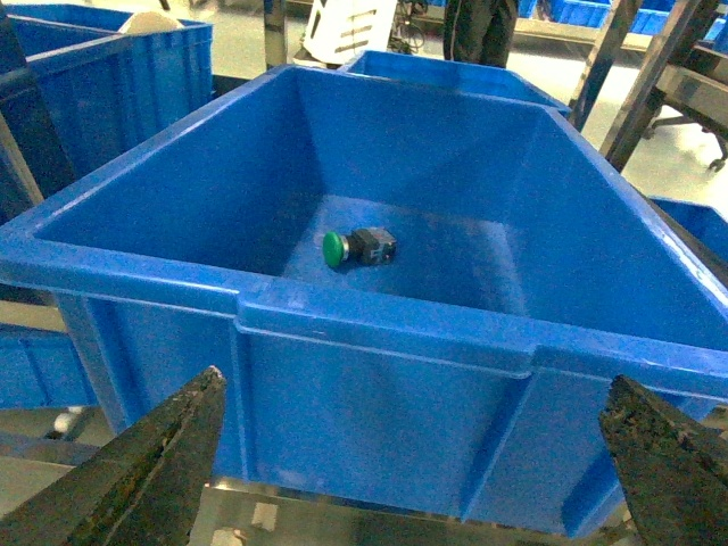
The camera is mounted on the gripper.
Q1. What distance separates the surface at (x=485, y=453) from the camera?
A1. 22.4 cm from the camera.

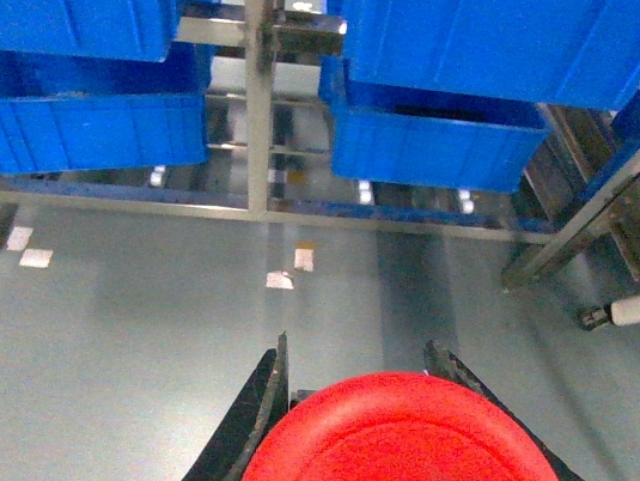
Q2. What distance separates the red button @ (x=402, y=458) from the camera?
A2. 6.1 cm from the camera.

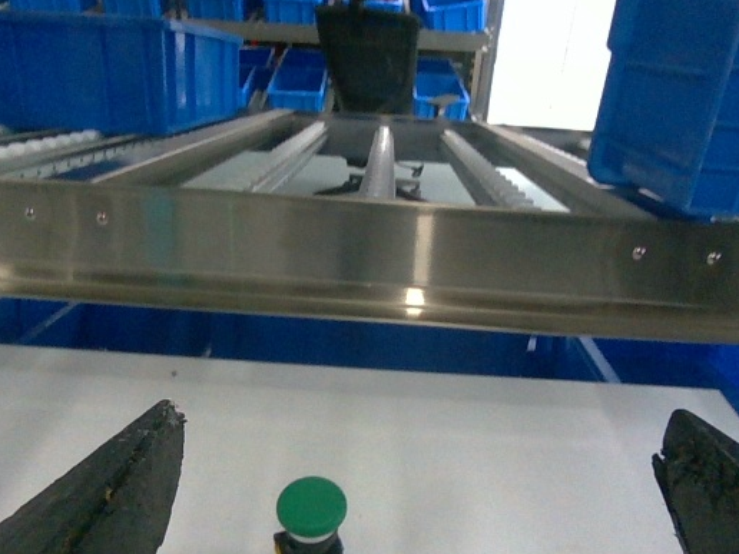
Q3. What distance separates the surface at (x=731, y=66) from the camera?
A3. 35.8 cm from the camera.

